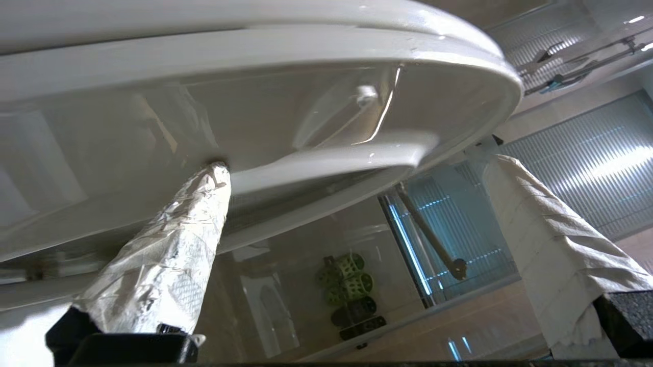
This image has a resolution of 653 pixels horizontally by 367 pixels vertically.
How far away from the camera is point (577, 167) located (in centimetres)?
137.4

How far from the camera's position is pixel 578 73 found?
106.5cm

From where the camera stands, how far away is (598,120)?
4.589 ft

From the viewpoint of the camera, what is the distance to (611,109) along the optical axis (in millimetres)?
1402

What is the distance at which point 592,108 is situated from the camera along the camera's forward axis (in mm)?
1411

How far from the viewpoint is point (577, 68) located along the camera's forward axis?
106.2 cm

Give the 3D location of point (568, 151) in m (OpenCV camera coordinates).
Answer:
(1.016, -0.160, 1.390)

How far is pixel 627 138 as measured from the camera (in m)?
1.377

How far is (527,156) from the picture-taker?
1.392 meters

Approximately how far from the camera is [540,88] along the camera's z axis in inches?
41.43
